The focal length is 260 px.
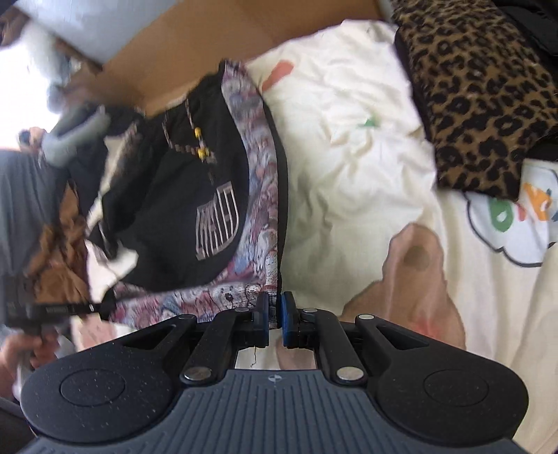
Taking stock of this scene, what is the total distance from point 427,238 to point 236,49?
0.573 m

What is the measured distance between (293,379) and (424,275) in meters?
0.207

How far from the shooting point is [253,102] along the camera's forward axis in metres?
0.354

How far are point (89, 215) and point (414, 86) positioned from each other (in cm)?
81.9

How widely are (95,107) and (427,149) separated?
1.057 metres

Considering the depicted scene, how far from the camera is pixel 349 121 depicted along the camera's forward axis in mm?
301

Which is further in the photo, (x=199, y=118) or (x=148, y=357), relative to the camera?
(x=199, y=118)

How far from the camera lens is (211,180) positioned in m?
0.380

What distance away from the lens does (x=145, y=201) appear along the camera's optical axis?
0.437 metres

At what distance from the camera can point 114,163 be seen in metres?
0.616

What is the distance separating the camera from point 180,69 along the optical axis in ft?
1.921

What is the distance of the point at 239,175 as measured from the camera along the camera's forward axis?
34.6cm

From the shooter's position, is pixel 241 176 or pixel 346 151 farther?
pixel 241 176

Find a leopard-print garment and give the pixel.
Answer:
(481, 91)

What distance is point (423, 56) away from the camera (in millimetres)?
198

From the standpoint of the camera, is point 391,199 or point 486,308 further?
point 391,199

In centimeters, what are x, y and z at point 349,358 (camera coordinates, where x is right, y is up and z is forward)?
(2.0, -3.4, 6.3)

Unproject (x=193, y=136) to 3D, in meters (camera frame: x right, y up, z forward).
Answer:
(-0.151, 0.183, 0.434)
